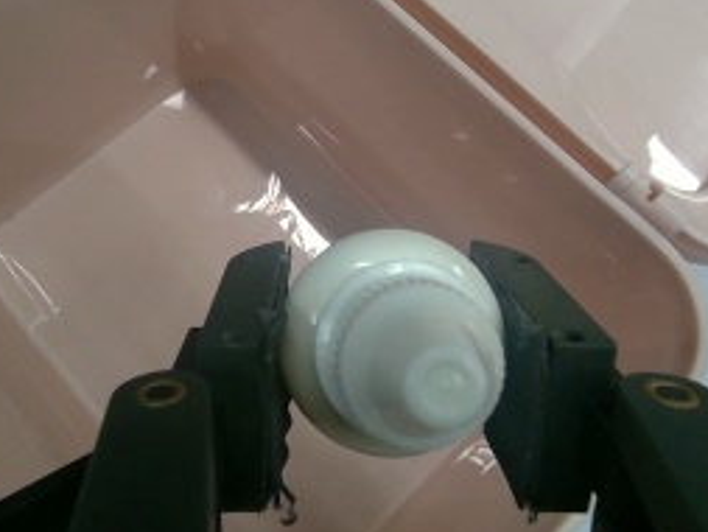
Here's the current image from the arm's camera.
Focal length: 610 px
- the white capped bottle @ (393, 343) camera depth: 0.076 m
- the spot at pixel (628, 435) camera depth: 0.069 m
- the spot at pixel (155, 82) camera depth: 0.273 m
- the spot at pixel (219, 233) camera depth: 0.269 m
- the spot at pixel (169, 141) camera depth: 0.278 m
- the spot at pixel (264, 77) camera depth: 0.264 m
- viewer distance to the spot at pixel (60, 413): 0.244 m
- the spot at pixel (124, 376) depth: 0.250 m
